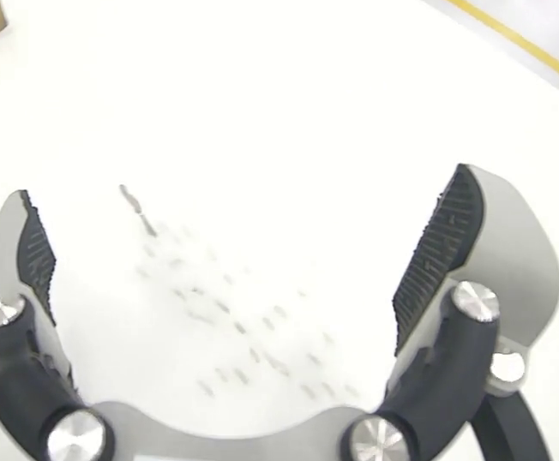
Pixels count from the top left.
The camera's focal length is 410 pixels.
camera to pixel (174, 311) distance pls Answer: Looks like 8.7 inches.
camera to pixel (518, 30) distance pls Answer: Looks like 73.7 inches.
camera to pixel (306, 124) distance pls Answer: Looks like 11.8 inches.
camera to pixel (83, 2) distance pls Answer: Looks like 11.6 inches.
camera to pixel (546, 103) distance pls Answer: Looks like 15.1 inches.
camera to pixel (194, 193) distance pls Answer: Looks like 10.0 inches.
